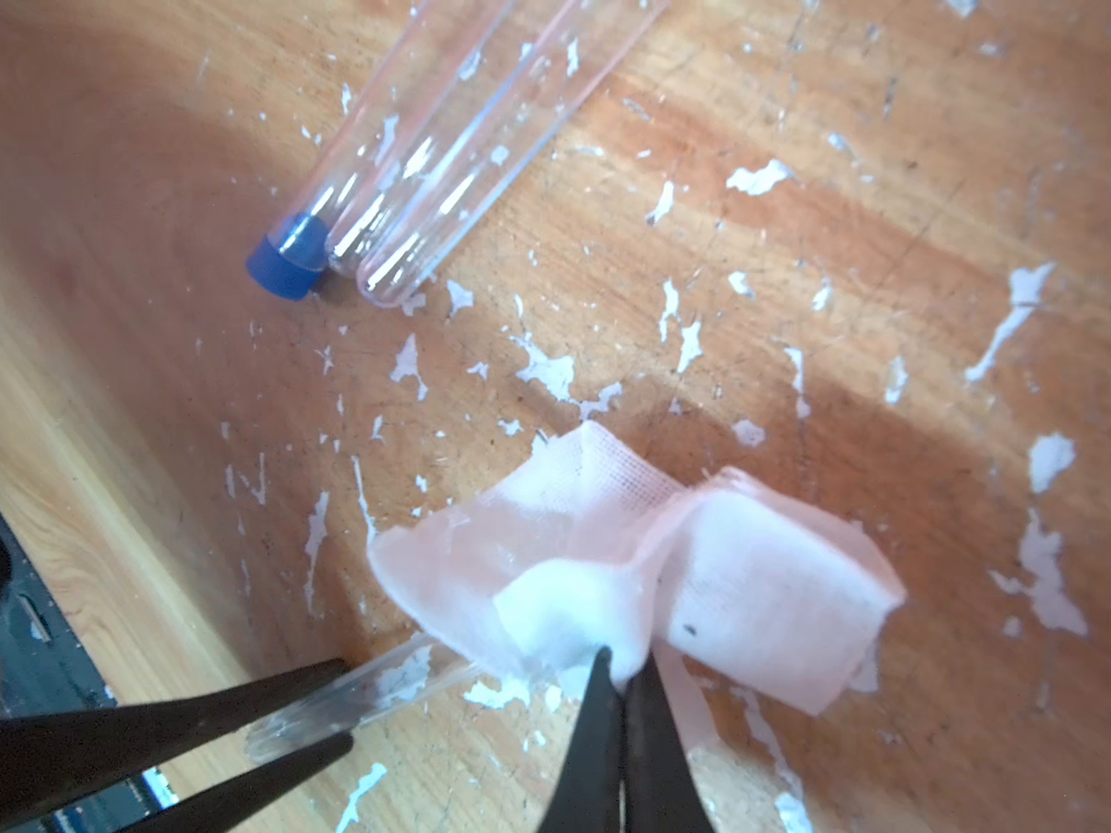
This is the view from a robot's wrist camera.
**From this vantage point, how far off is the blue cap?**
Around 13.0 cm.

**From end to end, how long is the blue cap?**
Roughly 2.3 cm.

